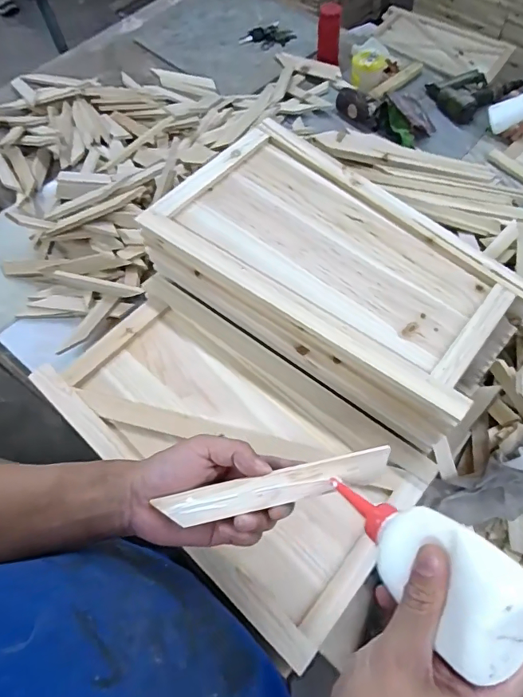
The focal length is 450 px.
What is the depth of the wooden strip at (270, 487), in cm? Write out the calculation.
Edges: (163, 514), (388, 462)
Real span ≈ 19.2 cm
Apparent span = √((388 − 163)² + (514 − 462)²) = 231 px
Distance from the camera = focal length × real span / apparent span = 450 × 19.2 / 231 = 37.4 cm
